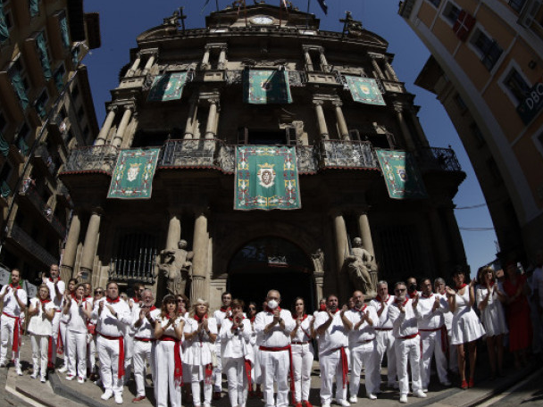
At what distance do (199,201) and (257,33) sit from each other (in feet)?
37.5

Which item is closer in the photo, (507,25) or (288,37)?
(507,25)

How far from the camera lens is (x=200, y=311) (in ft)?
20.2

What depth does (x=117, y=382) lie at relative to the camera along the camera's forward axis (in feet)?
19.5

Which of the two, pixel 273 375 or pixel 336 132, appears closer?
pixel 273 375

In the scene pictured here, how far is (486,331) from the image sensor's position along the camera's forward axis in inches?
263

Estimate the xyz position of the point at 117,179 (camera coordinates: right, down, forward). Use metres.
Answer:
(-6.00, -0.92, 13.88)

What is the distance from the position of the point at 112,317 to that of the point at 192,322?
4.86 feet

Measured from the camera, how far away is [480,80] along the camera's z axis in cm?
1632

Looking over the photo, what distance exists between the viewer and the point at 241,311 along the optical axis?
21.9ft

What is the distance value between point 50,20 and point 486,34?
23.1 meters

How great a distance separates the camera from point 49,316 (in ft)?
21.4

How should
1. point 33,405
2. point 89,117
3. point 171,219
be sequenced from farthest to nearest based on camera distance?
point 89,117 > point 171,219 > point 33,405

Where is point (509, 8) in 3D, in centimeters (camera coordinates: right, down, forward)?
(924, -759, 1444)

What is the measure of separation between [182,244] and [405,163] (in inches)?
368

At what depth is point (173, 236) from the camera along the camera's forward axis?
42.4 feet

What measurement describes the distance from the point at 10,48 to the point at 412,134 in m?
20.6

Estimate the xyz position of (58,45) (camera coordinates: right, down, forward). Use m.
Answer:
(-13.29, -9.83, 22.11)

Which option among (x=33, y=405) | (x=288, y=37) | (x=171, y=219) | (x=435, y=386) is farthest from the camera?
(x=288, y=37)

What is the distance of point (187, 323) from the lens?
236 inches

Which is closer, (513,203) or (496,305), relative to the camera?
(496,305)

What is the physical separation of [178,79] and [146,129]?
286cm

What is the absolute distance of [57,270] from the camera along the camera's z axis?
281 inches
